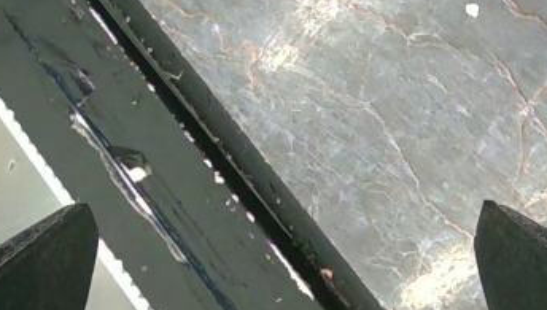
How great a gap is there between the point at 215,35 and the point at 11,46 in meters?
0.175

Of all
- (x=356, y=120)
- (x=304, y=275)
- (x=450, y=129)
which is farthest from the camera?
(x=304, y=275)

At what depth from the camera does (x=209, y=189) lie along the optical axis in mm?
445

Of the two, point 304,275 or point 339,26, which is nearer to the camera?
point 339,26

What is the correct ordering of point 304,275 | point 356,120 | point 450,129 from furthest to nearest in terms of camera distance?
1. point 304,275
2. point 356,120
3. point 450,129

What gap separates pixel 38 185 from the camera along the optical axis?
1.700ft

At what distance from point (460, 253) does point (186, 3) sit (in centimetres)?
22.0

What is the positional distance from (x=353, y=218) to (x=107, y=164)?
18.1 cm

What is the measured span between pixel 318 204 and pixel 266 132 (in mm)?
53

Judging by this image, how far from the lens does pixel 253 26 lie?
40.4 cm

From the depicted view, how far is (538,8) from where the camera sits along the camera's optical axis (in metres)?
0.324

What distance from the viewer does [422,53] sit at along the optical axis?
1.173 ft

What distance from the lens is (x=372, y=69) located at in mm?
373

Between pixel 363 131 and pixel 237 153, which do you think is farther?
pixel 237 153

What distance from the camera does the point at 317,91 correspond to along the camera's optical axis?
1.287 ft

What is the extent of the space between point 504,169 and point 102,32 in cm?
27.4

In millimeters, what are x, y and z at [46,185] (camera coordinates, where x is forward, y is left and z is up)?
(514, 168, -22)

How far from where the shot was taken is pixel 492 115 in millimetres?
346

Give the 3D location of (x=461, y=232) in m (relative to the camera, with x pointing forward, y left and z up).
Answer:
(0.367, -0.102, -0.042)

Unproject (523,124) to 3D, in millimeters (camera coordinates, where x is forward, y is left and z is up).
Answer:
(339, -126, 15)

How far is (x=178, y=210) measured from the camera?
46.0 cm

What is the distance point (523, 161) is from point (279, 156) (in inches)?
5.59
